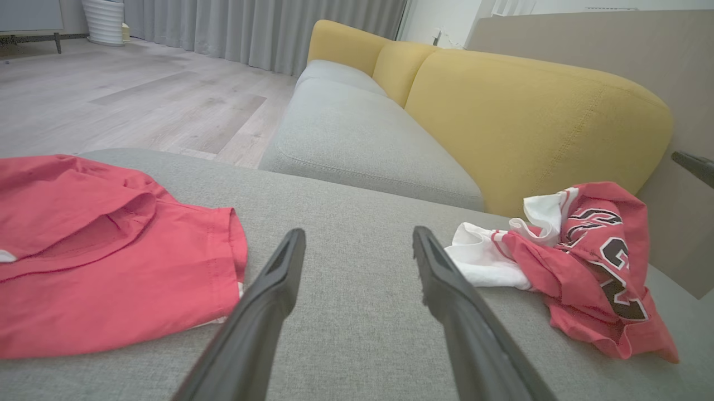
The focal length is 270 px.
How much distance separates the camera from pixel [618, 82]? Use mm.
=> about 540 mm
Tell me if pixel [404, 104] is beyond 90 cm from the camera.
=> yes
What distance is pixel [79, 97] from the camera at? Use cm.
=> about 130.5 cm
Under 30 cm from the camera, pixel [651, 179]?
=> no
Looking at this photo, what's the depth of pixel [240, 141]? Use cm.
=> about 136.4 cm
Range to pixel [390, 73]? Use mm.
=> about 1939 mm
